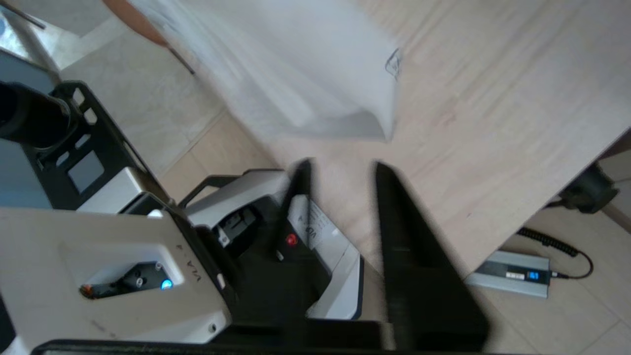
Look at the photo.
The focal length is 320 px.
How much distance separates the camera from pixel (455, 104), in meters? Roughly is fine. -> 0.23 meters
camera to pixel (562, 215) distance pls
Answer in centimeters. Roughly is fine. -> 89 centimeters
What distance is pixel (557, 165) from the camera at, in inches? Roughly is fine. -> 8 inches
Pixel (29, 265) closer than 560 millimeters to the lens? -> yes
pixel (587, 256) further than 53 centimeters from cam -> yes
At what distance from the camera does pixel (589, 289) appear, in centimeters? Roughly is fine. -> 84 centimeters
